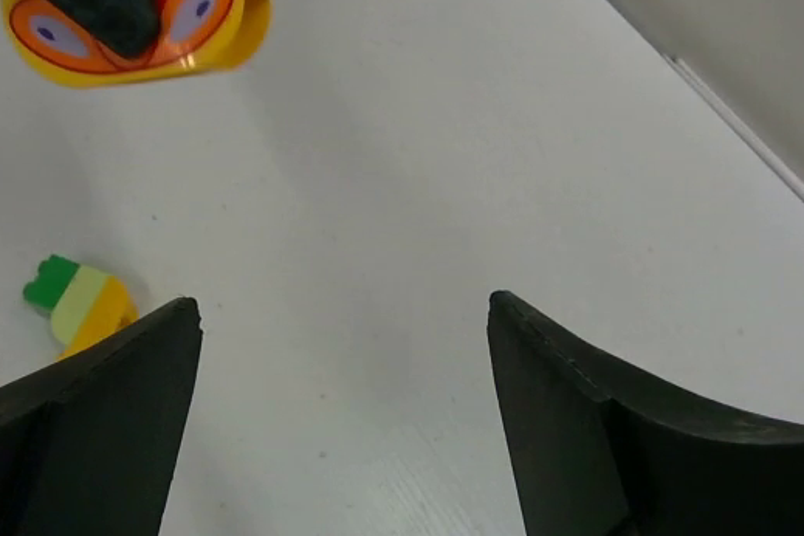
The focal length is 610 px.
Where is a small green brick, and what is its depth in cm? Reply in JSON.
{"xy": [58, 271], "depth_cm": 36.5}
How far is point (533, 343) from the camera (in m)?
0.110
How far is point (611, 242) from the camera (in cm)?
47.0
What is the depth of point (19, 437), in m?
0.073
